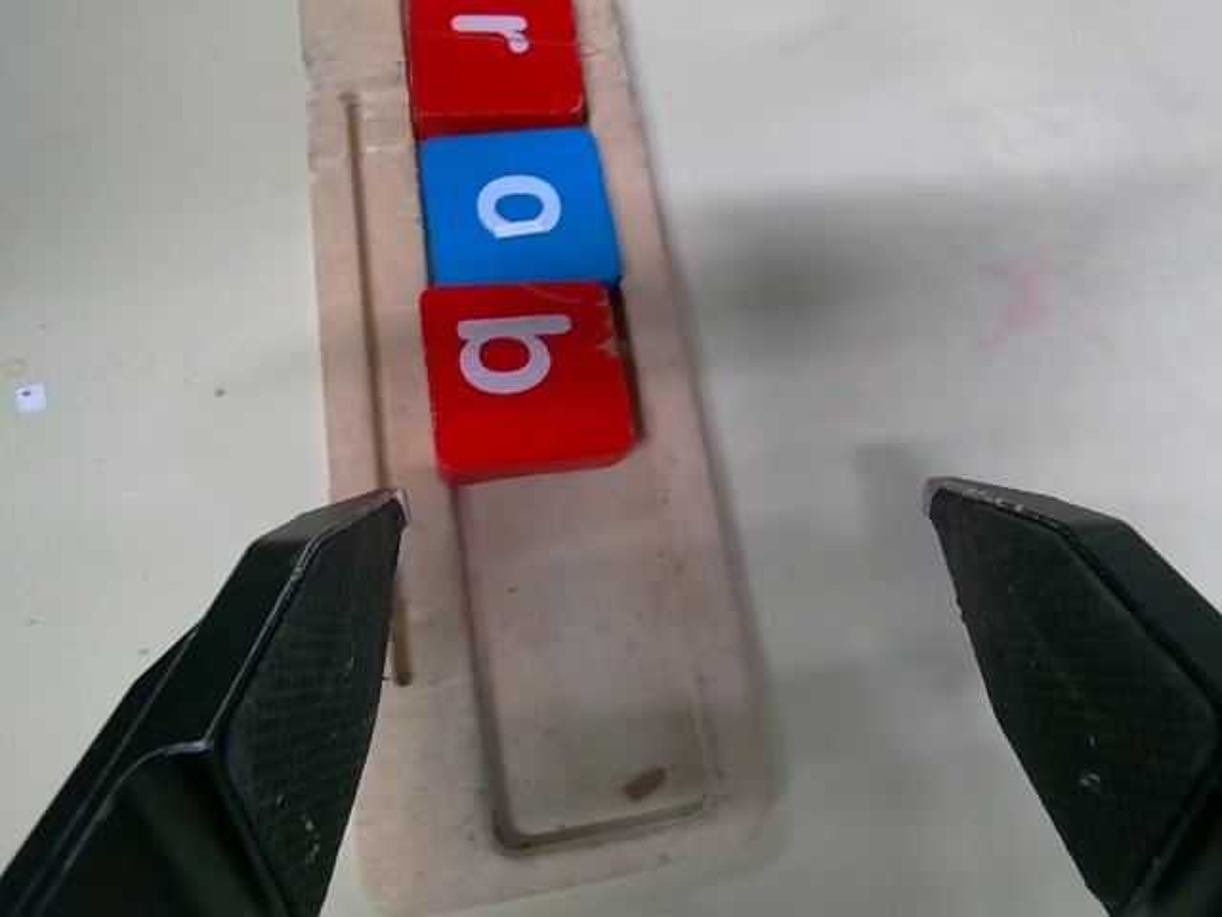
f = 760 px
Q: What would you say the width of the blue block at [516, 201] is?
A: about 3.3 centimeters
Q: What's the distance to the blue block at [516, 201] from the camera position?
A: about 13.6 centimeters
